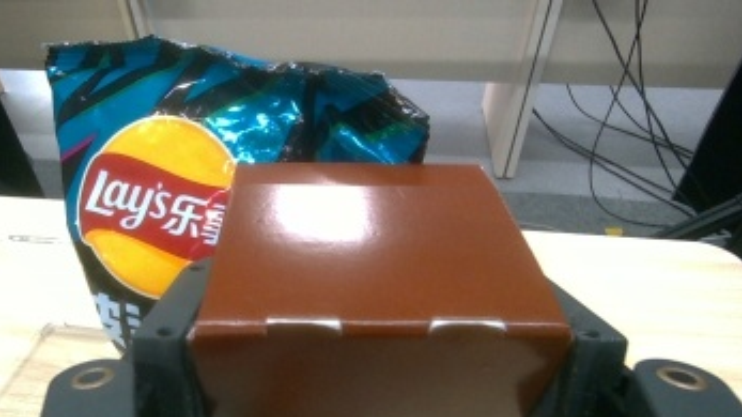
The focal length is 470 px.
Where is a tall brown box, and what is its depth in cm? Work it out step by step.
Pixel: (383, 334)
Edge pixels: (193, 338), (569, 338)
Span in the image = 569 - 193 = 376 px
Actual span: about 5.5 cm
Distance from the camera = focal length * actual span / span in the image = 470 * 5.5 / 376 = 6.9 cm
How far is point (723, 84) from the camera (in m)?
1.235
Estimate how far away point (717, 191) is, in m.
1.076
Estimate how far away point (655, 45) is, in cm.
119.5
